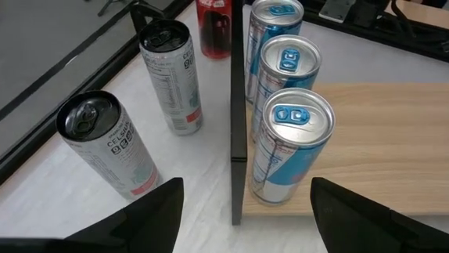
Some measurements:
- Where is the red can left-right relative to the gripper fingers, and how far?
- Left: 2.0 centimeters.
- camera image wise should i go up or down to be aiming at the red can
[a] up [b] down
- [a] up
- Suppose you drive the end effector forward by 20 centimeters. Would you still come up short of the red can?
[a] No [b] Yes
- [b] Yes
